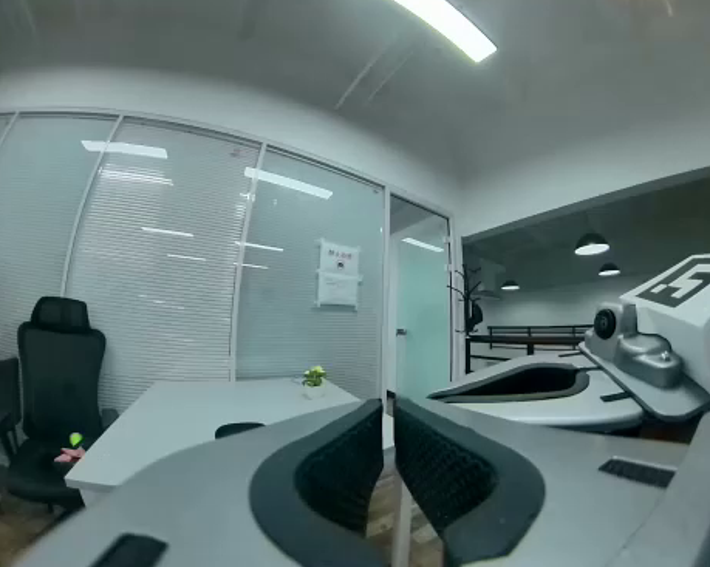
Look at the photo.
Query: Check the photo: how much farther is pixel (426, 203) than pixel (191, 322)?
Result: 1.01 meters
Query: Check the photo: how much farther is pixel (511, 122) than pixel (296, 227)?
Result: 0.39 meters
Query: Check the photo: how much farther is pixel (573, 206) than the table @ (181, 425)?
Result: 0.84 meters
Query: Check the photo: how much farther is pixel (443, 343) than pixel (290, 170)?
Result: 0.59 meters
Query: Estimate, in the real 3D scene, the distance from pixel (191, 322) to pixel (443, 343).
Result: 2.09 meters
